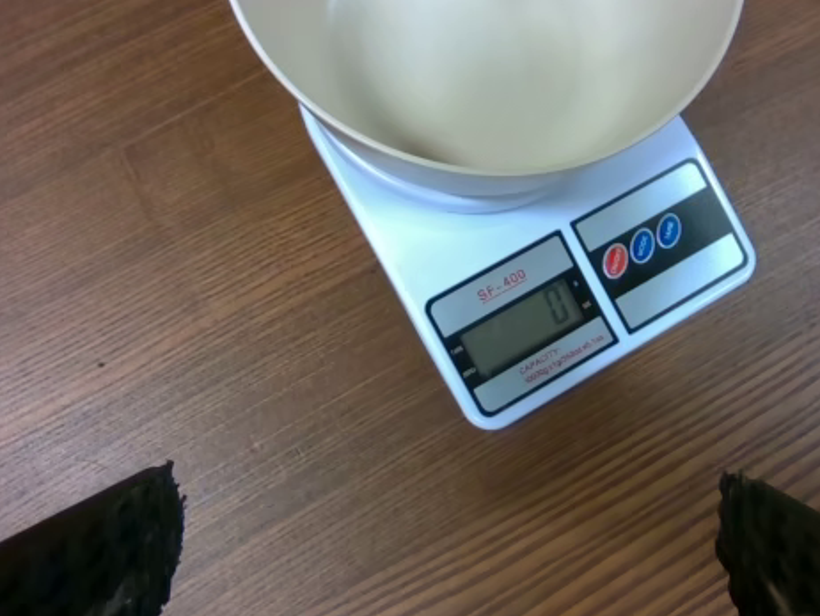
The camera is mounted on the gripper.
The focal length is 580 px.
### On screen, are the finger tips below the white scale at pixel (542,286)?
Yes.

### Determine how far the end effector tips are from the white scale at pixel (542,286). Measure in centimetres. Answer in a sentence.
I'd put it at 16 cm.

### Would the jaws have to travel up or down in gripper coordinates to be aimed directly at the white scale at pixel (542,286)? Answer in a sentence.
It's down.

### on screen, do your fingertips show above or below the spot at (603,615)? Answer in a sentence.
The fingertips appear above the spot at (603,615) in the camera image.

